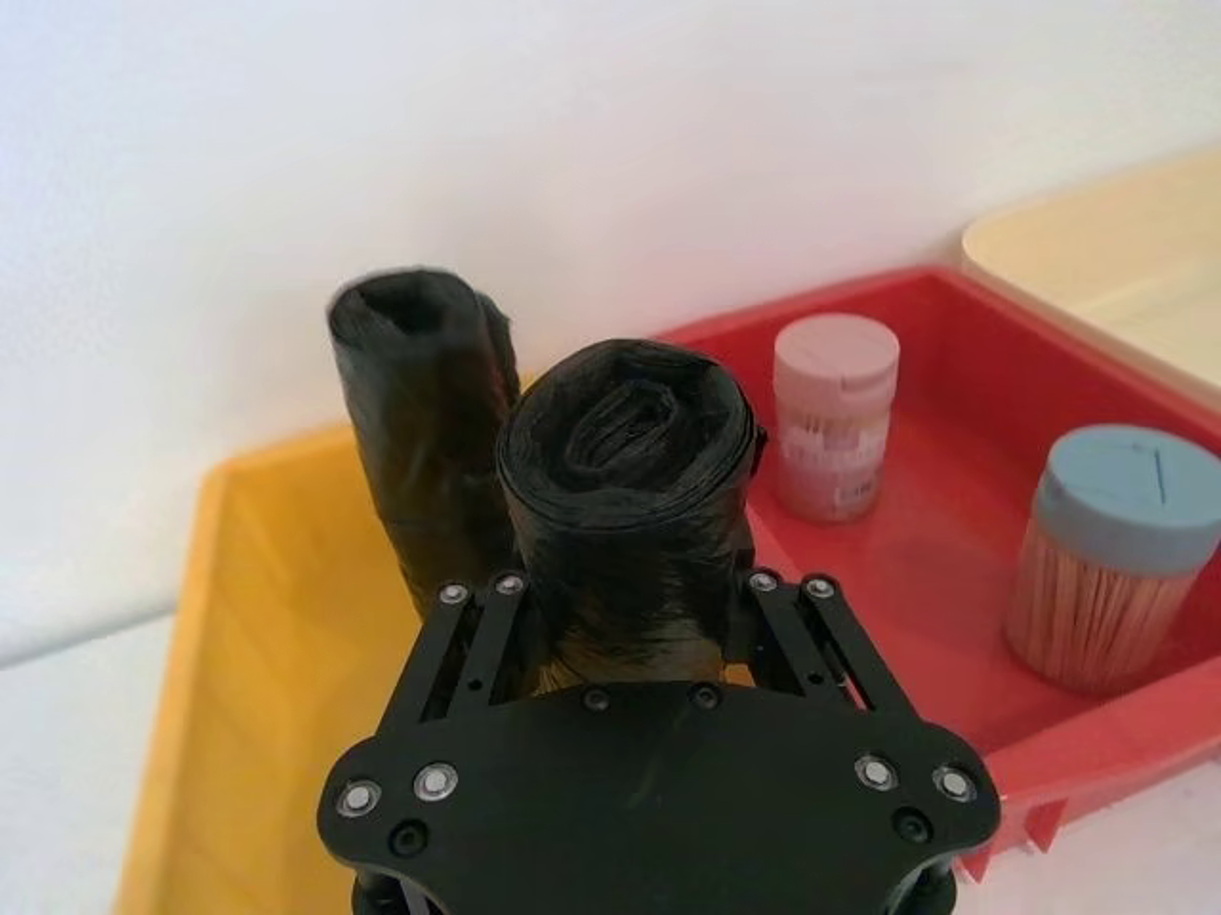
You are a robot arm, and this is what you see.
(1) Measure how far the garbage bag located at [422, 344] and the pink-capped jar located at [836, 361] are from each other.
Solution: ~186 mm
